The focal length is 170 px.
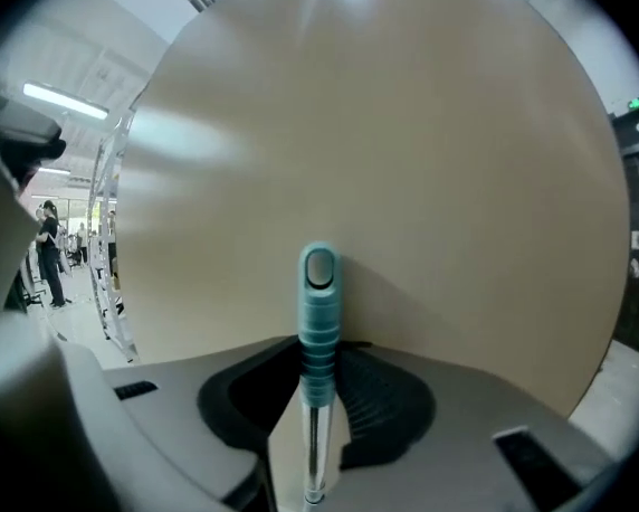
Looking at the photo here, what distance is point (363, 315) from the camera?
0.097 metres

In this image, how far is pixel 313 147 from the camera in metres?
0.097

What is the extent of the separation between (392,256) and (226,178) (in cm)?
12.4

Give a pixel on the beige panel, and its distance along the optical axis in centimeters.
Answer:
(407, 140), 8.5 centimeters

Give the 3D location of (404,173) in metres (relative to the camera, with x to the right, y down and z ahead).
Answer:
(0.051, -0.049, 0.088)

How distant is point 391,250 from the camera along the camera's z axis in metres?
0.093

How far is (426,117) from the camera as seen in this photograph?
0.082 meters

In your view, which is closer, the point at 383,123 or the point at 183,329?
the point at 383,123

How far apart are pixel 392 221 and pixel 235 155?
0.117 meters

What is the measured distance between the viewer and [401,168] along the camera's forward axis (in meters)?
0.089

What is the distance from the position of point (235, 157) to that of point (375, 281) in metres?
0.128

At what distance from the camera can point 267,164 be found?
102 millimetres

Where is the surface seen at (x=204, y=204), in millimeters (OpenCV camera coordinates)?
(-85, -39, 108)

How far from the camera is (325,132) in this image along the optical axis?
94 mm

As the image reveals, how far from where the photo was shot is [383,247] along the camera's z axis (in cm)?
9.3

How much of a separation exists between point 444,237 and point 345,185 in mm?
68
